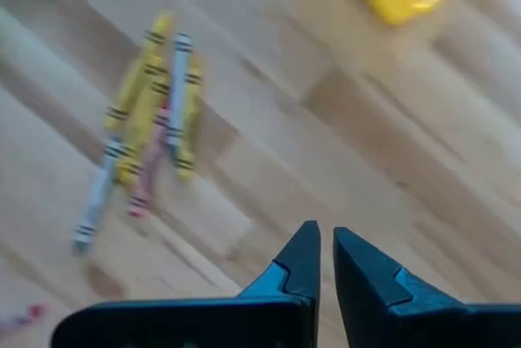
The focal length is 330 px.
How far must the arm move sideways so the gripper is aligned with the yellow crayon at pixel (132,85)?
left: 13.2 cm
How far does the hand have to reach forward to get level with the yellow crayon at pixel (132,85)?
approx. 14.5 cm
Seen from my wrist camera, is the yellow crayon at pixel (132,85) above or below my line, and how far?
up: 3.9 cm
